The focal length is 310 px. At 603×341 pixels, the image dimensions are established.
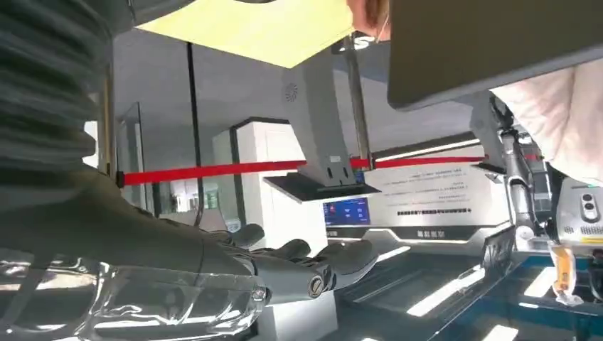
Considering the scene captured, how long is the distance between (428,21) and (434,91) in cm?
2.8

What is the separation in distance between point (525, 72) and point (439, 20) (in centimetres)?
3.6

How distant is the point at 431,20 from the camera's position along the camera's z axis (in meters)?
0.106

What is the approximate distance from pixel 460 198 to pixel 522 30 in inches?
307.29

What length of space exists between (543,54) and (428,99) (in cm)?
3.1

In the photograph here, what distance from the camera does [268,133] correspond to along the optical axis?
3711 millimetres

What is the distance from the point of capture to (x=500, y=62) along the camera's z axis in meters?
0.086

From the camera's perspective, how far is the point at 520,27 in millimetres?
84

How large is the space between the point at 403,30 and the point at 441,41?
1.8 cm

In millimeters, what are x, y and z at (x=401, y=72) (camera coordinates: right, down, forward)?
(36, -36, 110)

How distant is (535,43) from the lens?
8.1cm

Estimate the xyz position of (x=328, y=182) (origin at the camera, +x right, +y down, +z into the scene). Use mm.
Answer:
(116, 44, 1364)

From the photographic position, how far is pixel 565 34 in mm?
76

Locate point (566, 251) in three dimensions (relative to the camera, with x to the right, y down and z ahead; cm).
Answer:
(130.9, 39.1, 150.7)

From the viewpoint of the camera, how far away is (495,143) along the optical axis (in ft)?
9.902

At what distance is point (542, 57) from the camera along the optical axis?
0.079 metres

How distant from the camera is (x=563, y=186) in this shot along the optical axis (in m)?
1.482
